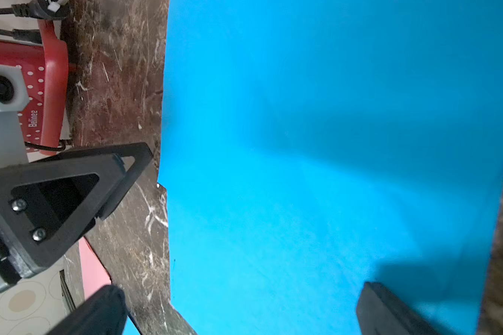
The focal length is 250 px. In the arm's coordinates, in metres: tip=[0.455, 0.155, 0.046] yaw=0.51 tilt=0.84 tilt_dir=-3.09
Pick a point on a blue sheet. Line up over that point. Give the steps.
Blue sheet: at (359, 53)
Spot straight below the gripper: (296, 260)
Error right in the picture ≈ 0.024 m
Error up in the picture ≈ 0.085 m
Picture right, in the arm's axes = (cos(yaw), sin(yaw)) = (cos(0.51), sin(0.51)) = (0.873, 0.488)
Picture up, in the arm's axes = (-sin(yaw), cos(yaw)) = (-0.488, 0.873)
Move = error right × picture right + error up × picture up = 0.024 × (0.873, 0.488) + 0.085 × (-0.488, 0.873) = (-0.021, 0.086) m
Goal = tip + move = (0.455, 0.155) + (-0.021, 0.086) = (0.434, 0.241) m
Distance to move = √((-0.021)² + 0.086²) = 0.089 m
Lined up already (within 0.02 m)? 0.089 ≥ 0.02, so no
